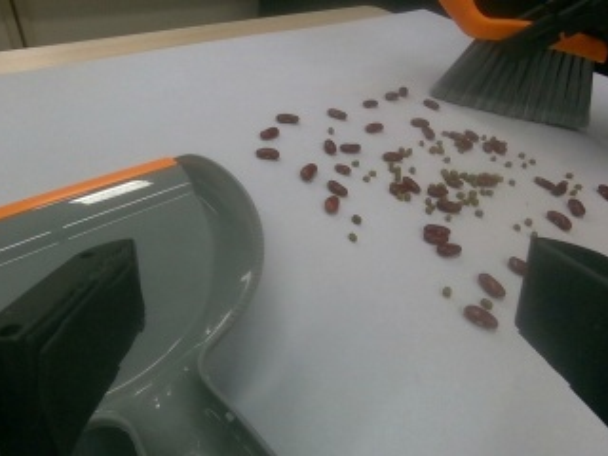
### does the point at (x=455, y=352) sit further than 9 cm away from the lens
Yes.

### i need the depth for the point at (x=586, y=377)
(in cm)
7 cm.

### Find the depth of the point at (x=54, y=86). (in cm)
31 cm.

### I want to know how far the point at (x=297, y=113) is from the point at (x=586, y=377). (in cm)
29 cm.

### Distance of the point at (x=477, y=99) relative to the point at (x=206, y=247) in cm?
32 cm.

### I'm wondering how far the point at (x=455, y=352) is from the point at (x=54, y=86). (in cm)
33 cm.

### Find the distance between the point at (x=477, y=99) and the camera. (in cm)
40 cm.

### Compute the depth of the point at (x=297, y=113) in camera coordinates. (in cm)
34 cm.

